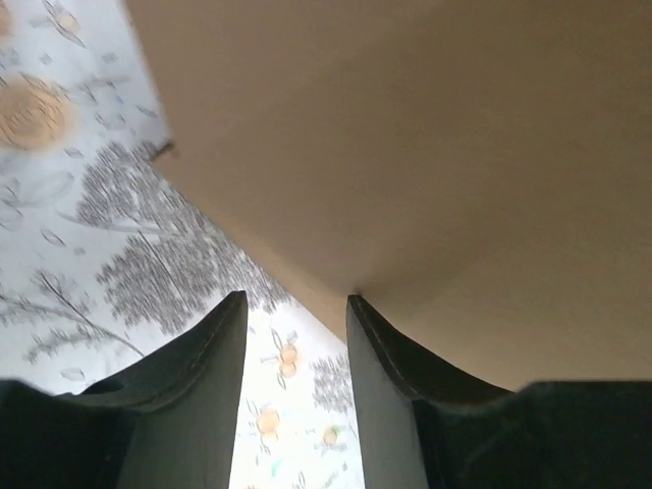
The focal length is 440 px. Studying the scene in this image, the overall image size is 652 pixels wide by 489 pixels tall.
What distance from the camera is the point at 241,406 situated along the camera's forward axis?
0.723 ft

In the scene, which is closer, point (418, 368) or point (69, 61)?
point (418, 368)

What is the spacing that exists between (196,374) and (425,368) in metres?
0.044

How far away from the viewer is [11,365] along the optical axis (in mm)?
170

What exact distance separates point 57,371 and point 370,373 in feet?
0.490

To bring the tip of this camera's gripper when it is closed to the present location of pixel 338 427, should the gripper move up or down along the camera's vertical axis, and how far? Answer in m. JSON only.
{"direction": "down", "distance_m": 0.086}

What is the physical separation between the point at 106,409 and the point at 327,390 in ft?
0.718

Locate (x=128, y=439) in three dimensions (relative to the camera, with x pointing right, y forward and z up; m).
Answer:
(-0.022, 0.047, -0.022)

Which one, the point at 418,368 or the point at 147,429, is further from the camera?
the point at 418,368

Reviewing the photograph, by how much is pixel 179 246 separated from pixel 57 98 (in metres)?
0.080

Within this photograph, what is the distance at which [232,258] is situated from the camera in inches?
8.58

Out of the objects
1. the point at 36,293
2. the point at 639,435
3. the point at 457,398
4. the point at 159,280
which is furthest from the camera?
the point at 159,280

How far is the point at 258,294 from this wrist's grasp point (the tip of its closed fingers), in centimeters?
8.1

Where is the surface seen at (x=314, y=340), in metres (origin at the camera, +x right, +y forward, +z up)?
(-0.007, 0.243, -0.054)

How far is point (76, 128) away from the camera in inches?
7.15

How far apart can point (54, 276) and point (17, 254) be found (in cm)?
1.6

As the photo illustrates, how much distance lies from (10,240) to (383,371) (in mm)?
165

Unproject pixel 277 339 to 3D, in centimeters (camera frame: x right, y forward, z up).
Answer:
(-2.6, 23.1, -5.1)

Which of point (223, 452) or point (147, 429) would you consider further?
point (223, 452)

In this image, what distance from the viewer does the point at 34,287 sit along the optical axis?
0.174 meters

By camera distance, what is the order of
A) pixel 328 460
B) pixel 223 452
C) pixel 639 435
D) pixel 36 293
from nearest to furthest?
1. pixel 639 435
2. pixel 223 452
3. pixel 36 293
4. pixel 328 460

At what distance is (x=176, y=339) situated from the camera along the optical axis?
10.0 centimetres

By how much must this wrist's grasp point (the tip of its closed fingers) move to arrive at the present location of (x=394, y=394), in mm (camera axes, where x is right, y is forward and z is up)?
(21, -74, -5)

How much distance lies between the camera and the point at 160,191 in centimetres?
20.0

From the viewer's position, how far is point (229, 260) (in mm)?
217

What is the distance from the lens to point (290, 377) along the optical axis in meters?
0.236

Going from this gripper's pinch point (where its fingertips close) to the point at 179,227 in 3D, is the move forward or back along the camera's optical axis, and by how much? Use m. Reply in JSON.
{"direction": "forward", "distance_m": 0.056}
